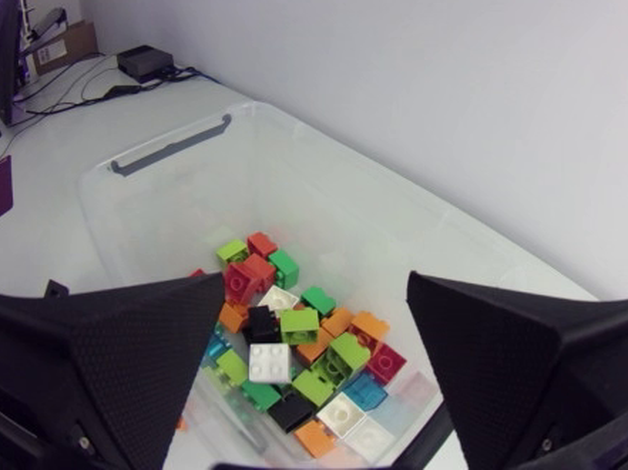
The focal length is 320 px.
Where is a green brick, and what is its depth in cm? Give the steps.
Pixel: (286, 269)
Endpoints: (279, 249), (290, 286)
Span in pixels = √((290 − 279)² + (286 − 249)²) = 39 px
True span ≈ 4.2 cm
Depth = focal length × true span / span in pixels = 320 × 4.2 / 39 = 34.5 cm
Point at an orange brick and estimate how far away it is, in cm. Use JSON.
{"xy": [312, 436], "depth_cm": 20.5}
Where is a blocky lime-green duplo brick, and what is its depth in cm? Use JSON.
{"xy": [299, 322], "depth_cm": 25.3}
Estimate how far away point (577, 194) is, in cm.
33.9
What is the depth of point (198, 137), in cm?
27.6
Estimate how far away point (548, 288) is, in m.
0.36
